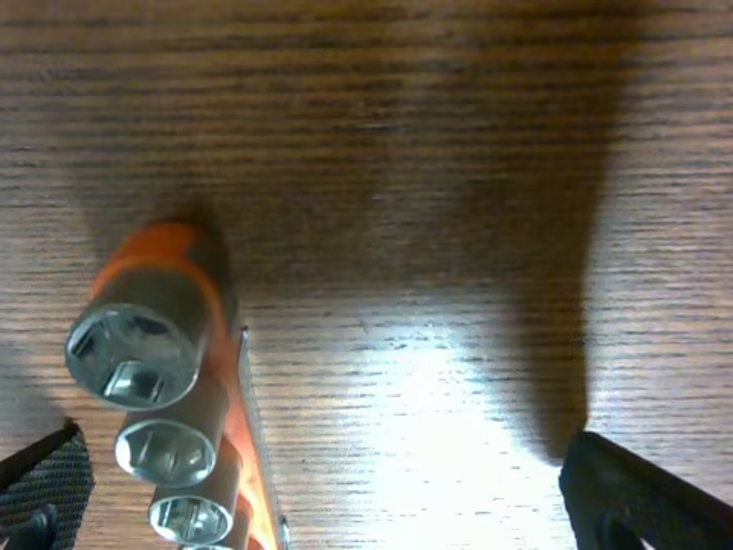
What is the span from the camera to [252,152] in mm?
67

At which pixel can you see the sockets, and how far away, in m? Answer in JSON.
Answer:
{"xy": [165, 413], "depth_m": 0.062}

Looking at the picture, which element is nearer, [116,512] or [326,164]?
[326,164]

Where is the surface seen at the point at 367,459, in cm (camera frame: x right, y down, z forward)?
(0.0, 3.7, 9.9)

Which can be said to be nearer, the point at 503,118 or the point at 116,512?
the point at 503,118

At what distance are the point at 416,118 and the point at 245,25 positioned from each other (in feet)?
0.082

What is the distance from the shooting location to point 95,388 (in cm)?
5.7

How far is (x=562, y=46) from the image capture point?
6.5 cm

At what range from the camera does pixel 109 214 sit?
0.228 feet

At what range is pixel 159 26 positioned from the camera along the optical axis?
59 millimetres

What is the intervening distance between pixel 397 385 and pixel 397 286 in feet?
0.068

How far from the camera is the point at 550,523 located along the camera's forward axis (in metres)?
0.114

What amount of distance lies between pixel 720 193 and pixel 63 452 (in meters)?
0.114

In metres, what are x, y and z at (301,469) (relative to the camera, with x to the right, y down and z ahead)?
(-0.013, 0.039, 0.099)

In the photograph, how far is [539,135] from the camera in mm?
70

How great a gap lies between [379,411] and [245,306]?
33 millimetres

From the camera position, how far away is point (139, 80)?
61 mm

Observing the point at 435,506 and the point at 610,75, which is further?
the point at 435,506
